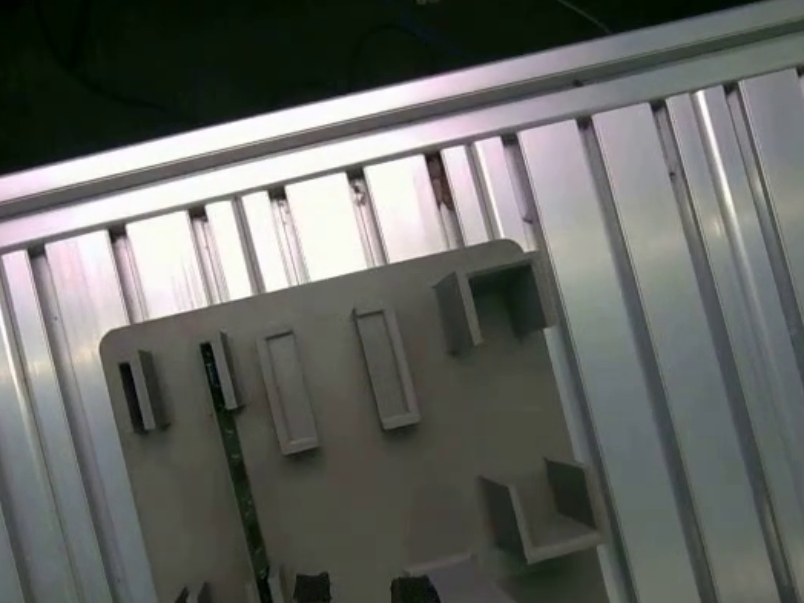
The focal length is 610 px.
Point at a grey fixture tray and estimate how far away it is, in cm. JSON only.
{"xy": [390, 393], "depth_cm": 27.8}
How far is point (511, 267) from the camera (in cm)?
25.6
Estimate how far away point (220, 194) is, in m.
0.29
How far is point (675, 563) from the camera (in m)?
0.30
